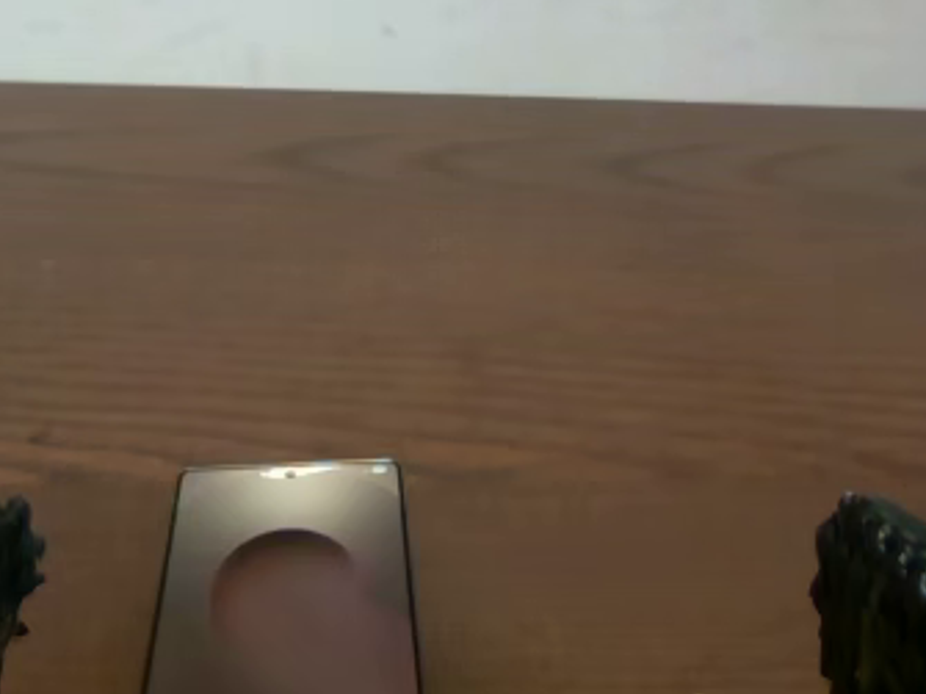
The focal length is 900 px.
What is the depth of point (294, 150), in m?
0.525
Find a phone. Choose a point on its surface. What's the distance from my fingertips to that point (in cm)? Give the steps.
Where the fingertips would meet: at (419, 545), depth ≈ 9.5 cm
Phone: at (283, 642), depth ≈ 26.2 cm
Ahead = object depth - fingertip depth = 26.2 - 9.5 = 16.7 cm
Right of the fingertips ≈ -4.2 cm
Down from the fingertips ≈ 8.8 cm
Total distance = √(ahead² + right² + down²) = √(16.7² + (-4.2)² + 8.8²) = 19.3 cm
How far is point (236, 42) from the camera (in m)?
0.582
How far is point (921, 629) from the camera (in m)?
0.078
